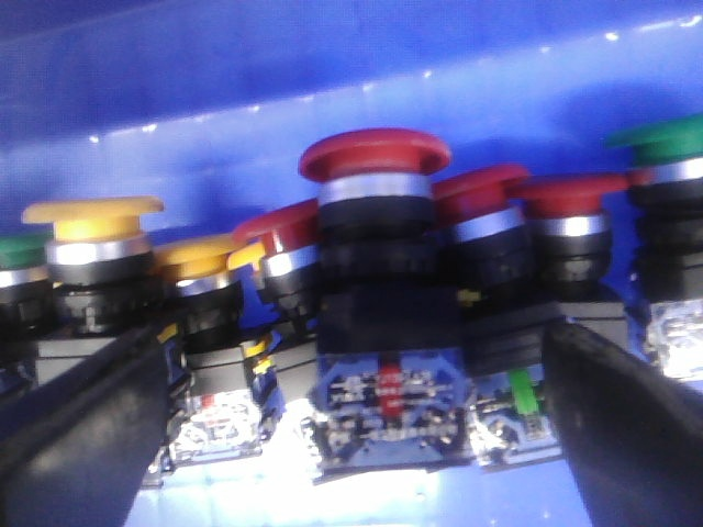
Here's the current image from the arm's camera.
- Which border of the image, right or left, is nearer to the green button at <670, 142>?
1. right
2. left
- 1
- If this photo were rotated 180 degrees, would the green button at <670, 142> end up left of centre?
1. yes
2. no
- 1
